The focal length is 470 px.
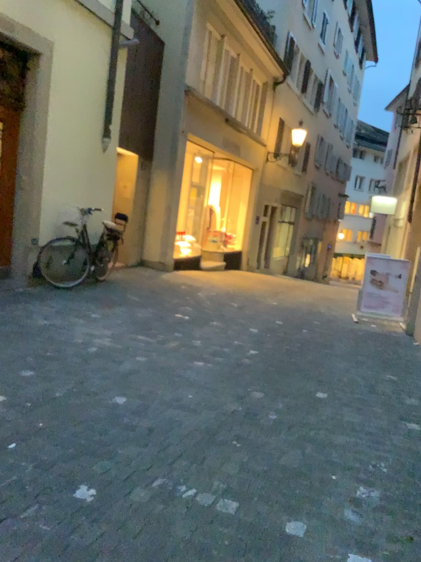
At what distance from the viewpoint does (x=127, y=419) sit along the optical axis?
2865mm

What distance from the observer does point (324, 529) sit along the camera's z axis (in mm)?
2031

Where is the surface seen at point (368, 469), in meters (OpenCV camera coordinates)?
(0.86, 1.06, 2.56)

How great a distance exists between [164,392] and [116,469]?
1.04 m

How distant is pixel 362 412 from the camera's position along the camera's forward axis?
132 inches

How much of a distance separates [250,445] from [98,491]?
3.02ft

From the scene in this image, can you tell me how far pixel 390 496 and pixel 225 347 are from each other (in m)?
2.46

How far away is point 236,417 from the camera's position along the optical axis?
3059mm

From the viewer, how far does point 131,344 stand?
4.36 meters

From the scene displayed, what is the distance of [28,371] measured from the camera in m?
3.41

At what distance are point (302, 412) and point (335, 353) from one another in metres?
1.76

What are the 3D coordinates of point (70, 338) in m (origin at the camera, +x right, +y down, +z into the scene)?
(-1.27, 0.57, 4.27)

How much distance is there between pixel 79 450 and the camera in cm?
247

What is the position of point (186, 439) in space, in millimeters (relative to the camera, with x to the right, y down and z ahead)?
(-133, 936, 2689)

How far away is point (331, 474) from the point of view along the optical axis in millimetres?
2471

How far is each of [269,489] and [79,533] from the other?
2.98 feet

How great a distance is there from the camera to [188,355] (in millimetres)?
4246
